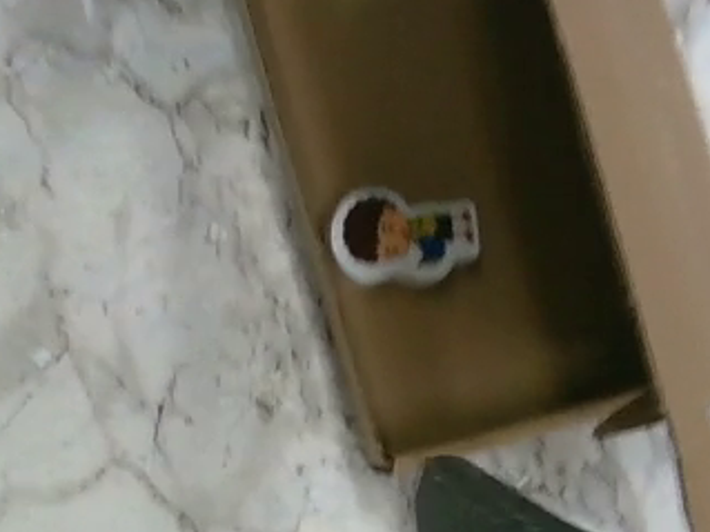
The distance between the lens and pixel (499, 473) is thirty-one centimetres.
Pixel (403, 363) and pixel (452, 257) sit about four centimetres from each other.
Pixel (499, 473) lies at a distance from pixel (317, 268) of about ten centimetres.
